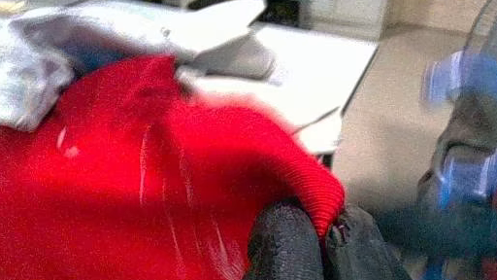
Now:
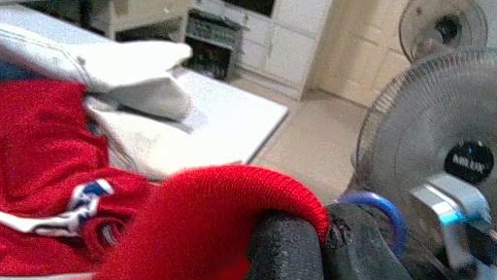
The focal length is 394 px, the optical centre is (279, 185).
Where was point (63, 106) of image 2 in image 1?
[158, 80]
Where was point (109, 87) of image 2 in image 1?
[194, 55]
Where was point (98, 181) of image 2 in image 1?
hidden
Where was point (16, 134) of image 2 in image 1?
[122, 115]
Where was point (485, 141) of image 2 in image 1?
out of view
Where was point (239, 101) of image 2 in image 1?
[321, 48]
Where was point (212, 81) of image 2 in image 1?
[290, 32]
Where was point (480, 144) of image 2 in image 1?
out of view
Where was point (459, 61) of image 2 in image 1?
out of view
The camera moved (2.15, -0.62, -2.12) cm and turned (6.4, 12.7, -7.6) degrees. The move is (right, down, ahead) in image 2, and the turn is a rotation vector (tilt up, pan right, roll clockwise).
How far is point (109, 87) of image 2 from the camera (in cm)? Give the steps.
Match in image 1: (194, 55)
Lens distortion: small
With the camera's turn undone = (194, 55) rotated by (-6.4, -12.7, 7.6) degrees = (117, 79)
Disparity in x = 117 - 109 = 8 px, too small to triangulate
Depth by eye ≈ 50.2 cm
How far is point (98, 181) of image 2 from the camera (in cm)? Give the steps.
Match in image 1: hidden, so can't triangulate
Depth by eye ≈ 39.3 cm
